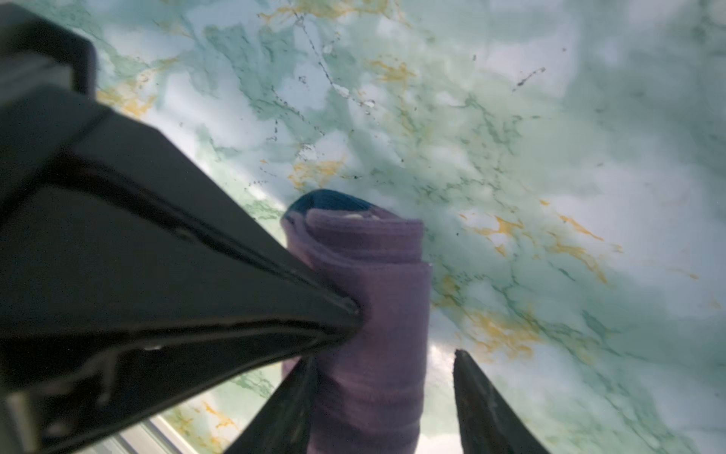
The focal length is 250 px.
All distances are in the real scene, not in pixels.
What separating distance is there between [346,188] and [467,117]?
6.8 cm

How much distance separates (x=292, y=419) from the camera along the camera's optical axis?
0.225ft

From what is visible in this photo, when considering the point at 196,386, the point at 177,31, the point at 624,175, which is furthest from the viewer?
the point at 177,31

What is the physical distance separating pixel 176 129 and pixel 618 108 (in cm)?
23.7

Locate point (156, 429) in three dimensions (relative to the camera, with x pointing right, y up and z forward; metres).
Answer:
(-0.163, -0.139, 0.181)

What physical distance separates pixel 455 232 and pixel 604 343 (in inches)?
3.06

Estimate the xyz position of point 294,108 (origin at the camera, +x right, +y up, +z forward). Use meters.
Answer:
(-0.049, 0.059, 0.141)

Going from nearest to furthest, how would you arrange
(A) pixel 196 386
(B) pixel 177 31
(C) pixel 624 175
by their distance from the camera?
(A) pixel 196 386 → (C) pixel 624 175 → (B) pixel 177 31

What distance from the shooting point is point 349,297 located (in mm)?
90

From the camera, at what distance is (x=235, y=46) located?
14.8cm

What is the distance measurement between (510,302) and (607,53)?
0.352ft

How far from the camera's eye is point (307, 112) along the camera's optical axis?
139 mm

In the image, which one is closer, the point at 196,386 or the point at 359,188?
the point at 196,386

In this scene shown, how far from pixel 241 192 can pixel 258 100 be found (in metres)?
0.052

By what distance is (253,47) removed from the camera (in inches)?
5.70

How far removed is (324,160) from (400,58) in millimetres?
61

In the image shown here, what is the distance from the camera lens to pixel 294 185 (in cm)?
14.3

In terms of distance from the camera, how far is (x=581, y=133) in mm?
109

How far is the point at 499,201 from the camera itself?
11.8 centimetres

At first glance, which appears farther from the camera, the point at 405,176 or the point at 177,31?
the point at 177,31

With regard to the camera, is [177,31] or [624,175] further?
[177,31]

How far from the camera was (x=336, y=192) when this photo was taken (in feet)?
0.442

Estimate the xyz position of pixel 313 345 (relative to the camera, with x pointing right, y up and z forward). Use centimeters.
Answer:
(-2.4, -4.0, 8.6)
